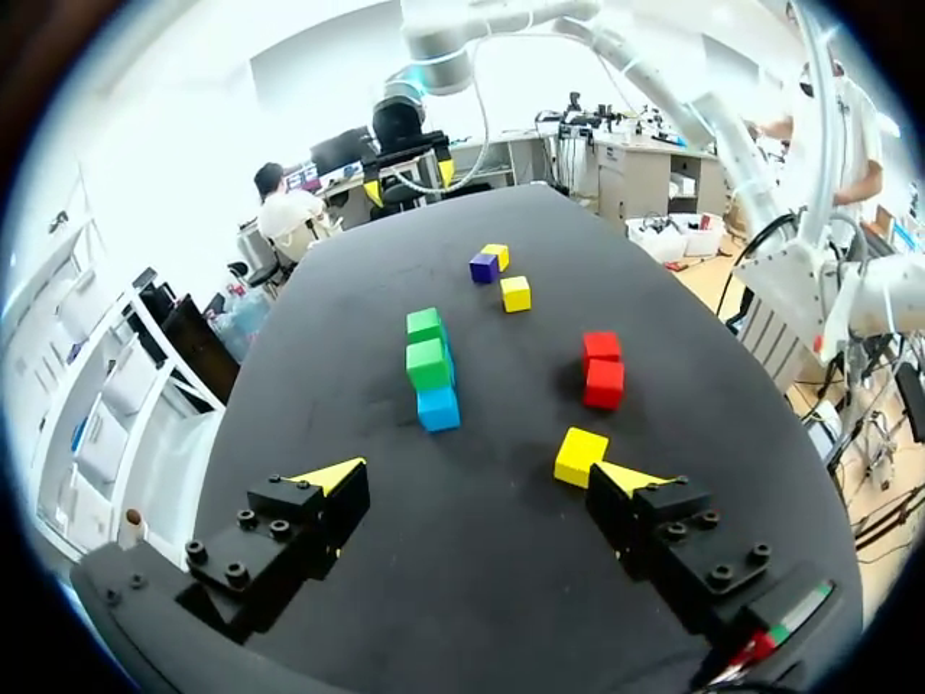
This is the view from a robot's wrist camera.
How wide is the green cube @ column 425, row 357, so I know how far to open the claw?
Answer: 3.5 centimeters
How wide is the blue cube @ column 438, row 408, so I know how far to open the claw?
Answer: 3.3 centimeters
